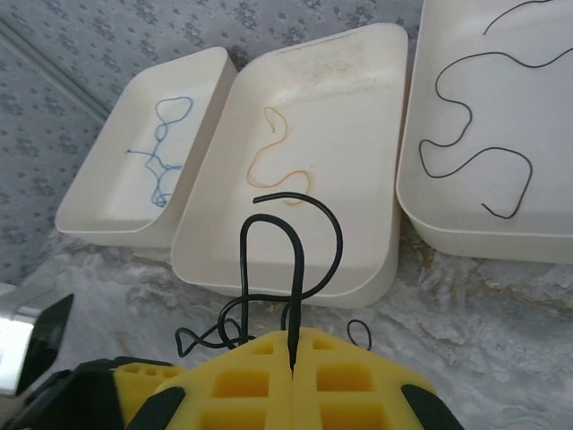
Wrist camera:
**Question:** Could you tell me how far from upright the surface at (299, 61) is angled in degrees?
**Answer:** 6°.

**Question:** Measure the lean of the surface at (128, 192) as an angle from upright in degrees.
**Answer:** 89°.

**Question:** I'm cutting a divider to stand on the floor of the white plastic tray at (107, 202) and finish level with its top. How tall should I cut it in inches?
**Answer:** 3 inches.

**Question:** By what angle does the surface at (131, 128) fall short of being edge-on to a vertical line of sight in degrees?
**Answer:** 6°.

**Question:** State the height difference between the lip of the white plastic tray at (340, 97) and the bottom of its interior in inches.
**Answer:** 3 inches.

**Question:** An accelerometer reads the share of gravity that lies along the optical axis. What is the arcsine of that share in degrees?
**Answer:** 51°.

